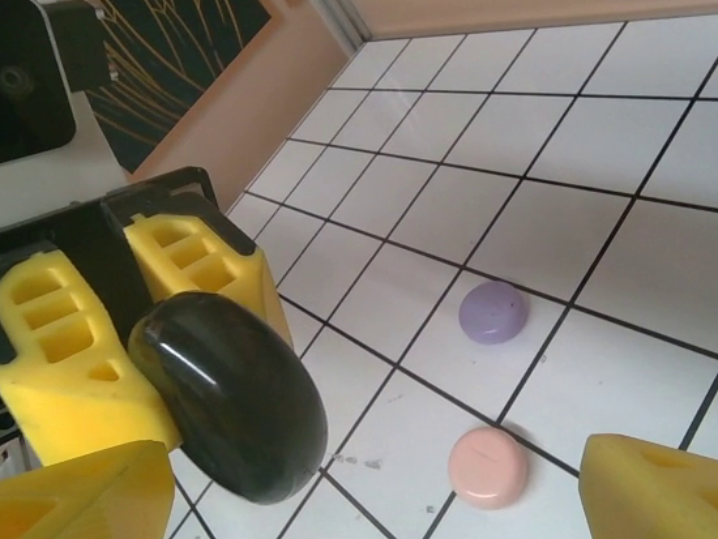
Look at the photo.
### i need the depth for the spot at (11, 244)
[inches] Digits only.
5.7

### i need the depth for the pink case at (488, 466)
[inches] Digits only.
12.3

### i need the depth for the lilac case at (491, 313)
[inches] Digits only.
14.6

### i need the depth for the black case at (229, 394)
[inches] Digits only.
3.6

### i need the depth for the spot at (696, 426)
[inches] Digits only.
11.0

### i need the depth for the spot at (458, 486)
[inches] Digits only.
12.4

